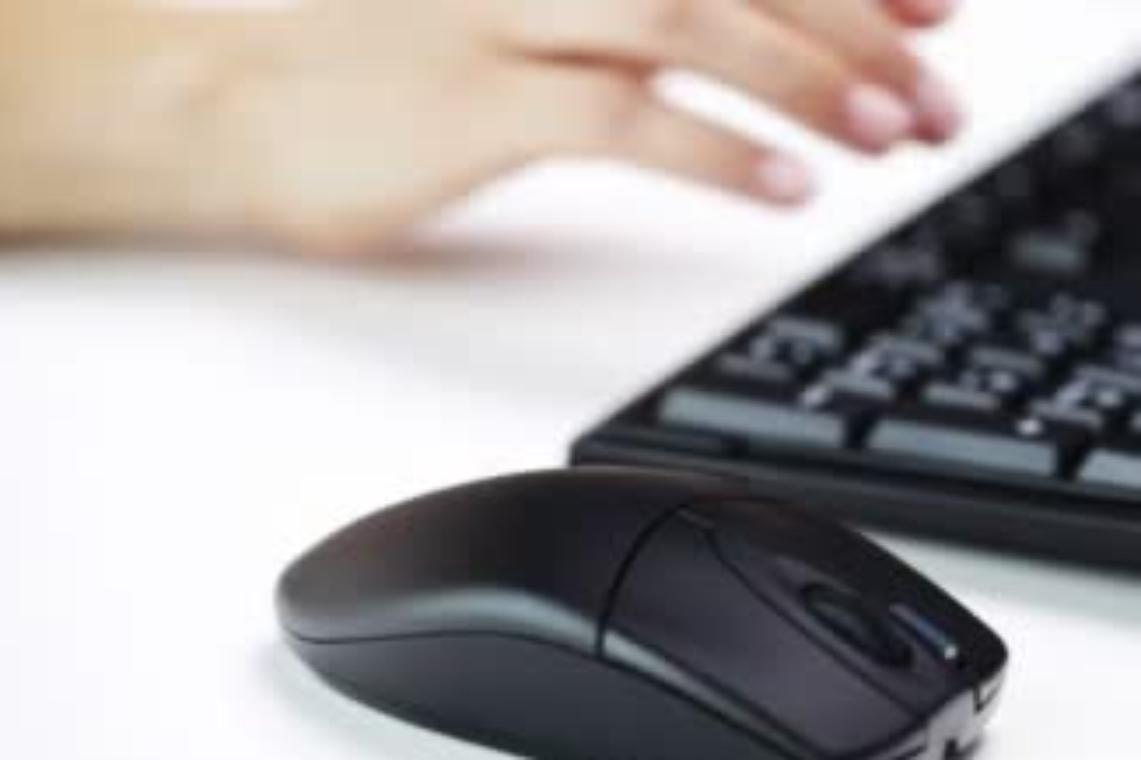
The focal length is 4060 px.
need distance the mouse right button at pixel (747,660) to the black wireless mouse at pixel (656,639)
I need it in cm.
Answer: Roughly 1.3 cm.
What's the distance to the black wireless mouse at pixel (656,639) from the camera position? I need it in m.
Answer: Roughly 0.571 m.
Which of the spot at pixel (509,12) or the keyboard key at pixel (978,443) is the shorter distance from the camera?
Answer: The keyboard key at pixel (978,443).
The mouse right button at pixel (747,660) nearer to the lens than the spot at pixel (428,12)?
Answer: Yes.
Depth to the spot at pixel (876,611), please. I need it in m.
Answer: Roughly 0.580 m.
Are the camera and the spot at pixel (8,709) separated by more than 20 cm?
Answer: Yes.
